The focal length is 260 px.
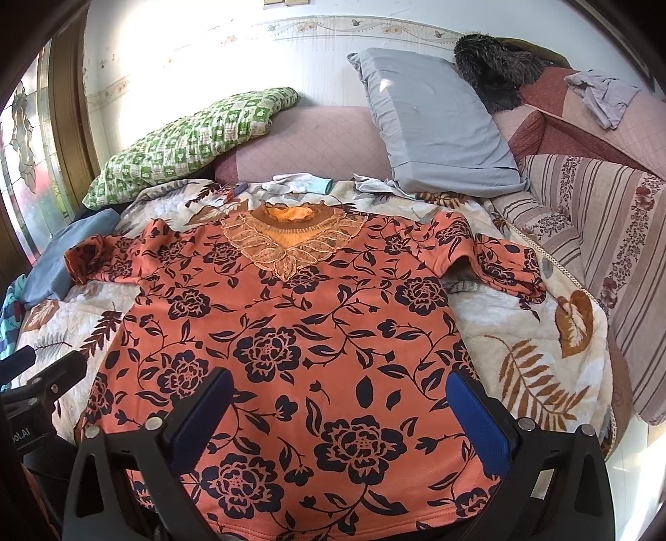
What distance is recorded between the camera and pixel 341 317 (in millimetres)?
308

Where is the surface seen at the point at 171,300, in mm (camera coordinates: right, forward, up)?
(-234, 309, -11)

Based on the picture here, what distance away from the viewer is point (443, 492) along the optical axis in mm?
165

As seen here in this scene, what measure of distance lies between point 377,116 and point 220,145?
422mm

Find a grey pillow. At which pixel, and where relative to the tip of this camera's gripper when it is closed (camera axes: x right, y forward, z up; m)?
[433, 125], offset (0.233, 0.363, 0.443)

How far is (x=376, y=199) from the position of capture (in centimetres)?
57.4

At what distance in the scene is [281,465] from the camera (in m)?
0.186

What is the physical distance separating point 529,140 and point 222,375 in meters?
0.906

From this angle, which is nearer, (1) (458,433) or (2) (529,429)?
(2) (529,429)

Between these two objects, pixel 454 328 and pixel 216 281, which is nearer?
pixel 454 328

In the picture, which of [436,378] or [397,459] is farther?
[436,378]

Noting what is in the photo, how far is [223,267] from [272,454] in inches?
11.70

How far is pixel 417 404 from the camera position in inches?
9.17

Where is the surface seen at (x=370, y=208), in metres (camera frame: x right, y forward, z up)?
(0.074, 0.542, 0.186)

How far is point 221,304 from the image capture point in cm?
33.1

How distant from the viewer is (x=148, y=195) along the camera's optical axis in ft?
1.894

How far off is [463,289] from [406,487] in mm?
285

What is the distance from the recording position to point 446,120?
498mm
